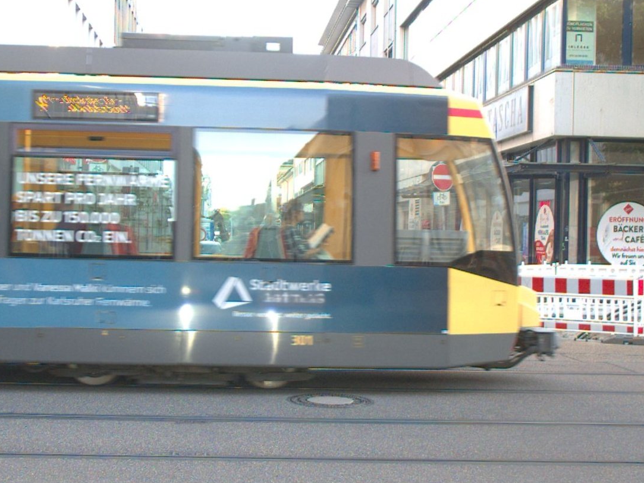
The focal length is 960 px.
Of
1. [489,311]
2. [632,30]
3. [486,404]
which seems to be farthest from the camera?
[632,30]

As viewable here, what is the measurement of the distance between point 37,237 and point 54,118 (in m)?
1.12

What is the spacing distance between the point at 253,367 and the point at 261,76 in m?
2.81

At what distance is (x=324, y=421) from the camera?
814cm

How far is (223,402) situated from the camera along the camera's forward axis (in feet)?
29.2

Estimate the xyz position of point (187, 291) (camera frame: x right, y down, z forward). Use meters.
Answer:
(-1.32, 0.47, 9.37)

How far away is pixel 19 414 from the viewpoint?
8185mm

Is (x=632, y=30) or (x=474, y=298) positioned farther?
(x=632, y=30)

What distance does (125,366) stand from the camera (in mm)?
9685

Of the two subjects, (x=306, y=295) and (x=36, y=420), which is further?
(x=306, y=295)

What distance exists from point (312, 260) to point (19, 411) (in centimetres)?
311

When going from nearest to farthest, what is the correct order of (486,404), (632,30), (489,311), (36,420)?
(36,420), (486,404), (489,311), (632,30)

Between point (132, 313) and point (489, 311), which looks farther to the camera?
point (489, 311)

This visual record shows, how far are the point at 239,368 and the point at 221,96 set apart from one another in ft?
8.56

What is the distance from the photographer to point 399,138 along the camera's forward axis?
9689 mm

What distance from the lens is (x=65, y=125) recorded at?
30.5 feet

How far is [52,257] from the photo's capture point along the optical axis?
30.2 feet

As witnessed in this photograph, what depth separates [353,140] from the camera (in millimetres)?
11850

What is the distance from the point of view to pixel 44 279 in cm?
922

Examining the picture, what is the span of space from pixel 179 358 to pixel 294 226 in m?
1.70

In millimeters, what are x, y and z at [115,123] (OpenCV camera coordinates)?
(-2023, -1101, 9303)

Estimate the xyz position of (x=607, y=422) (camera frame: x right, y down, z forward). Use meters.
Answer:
(2.46, 1.49, 8.50)

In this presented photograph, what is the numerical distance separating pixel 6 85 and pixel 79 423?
11.1ft
